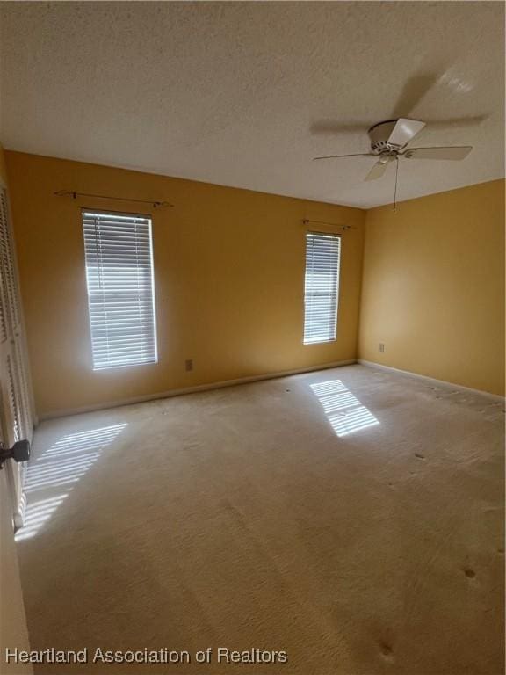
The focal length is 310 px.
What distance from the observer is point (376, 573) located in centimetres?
145

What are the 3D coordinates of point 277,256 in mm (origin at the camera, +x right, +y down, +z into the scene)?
(318, -1069, 4113)

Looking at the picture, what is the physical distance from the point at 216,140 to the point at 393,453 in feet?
9.26

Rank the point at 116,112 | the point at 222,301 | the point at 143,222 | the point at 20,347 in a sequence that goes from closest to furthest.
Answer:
1. the point at 116,112
2. the point at 20,347
3. the point at 143,222
4. the point at 222,301

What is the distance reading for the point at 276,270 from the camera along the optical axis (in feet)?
13.6

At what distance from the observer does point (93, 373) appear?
126 inches

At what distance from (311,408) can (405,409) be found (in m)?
0.99

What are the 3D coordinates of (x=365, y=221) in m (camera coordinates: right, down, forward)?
(1.74, -1.80, 4.82)

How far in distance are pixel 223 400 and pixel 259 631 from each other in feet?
7.87

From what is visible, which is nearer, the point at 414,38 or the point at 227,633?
the point at 227,633

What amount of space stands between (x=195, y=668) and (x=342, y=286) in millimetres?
4475

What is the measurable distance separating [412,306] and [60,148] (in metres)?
4.31

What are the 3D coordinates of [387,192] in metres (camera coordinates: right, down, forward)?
(1.66, -1.79, 3.85)

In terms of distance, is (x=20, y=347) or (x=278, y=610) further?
(x=20, y=347)

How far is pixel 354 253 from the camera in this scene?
15.8 ft

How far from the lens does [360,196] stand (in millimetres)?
4051

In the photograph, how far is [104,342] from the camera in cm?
323

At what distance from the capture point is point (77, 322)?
306 cm

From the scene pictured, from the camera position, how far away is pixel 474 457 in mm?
2396

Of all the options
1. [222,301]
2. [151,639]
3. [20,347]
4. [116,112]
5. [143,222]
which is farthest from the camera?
[222,301]

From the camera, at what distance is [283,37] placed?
1427 mm

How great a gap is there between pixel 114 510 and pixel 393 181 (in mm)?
3945

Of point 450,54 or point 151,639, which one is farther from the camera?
point 450,54
